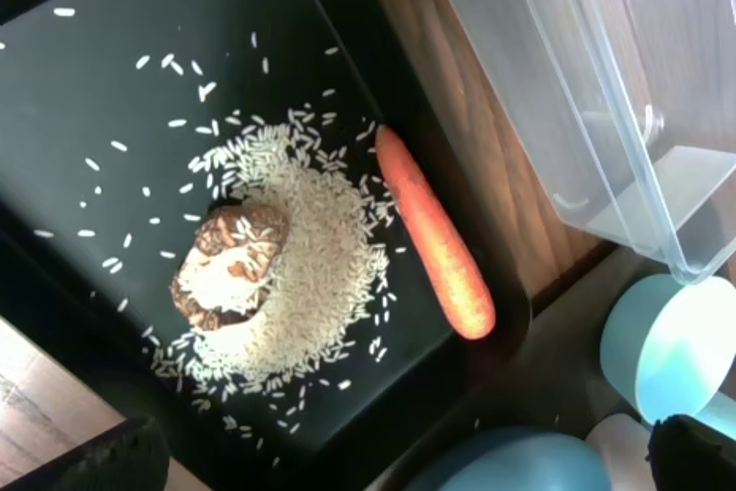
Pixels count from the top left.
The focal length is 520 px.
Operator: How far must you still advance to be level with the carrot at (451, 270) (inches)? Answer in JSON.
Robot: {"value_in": 7.3}
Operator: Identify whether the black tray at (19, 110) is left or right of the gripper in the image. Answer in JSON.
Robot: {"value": "left"}
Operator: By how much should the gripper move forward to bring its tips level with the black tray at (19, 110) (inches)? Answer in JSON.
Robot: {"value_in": 5.2}
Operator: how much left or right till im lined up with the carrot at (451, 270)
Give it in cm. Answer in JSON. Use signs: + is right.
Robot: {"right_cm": 2.2}
